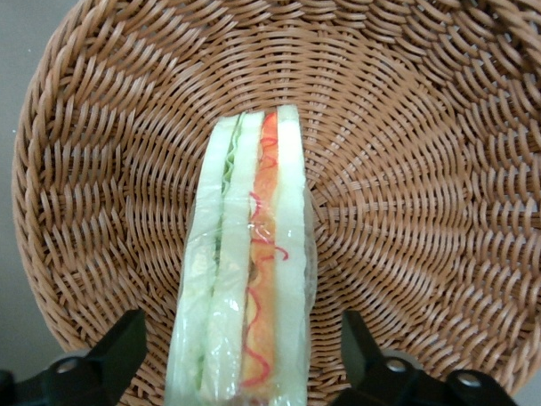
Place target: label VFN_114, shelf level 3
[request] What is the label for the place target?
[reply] VFN_114
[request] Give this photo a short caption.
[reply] Wrapped sandwich in a wicker basket
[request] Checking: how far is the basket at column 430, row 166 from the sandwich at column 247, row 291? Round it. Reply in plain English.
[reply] From the basket at column 430, row 166 to the sandwich at column 247, row 291 it is 14 cm.
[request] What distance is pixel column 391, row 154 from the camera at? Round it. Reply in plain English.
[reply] The picture puts pixel column 391, row 154 at a depth of 20 cm.
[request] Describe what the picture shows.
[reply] A plastic-wrapped sandwich with an orange filling and red sauce lies in a round brown woven basket, with two black gripper fingers at the bottom edge.
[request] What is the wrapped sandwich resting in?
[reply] A round woven basket
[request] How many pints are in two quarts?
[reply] Four pints
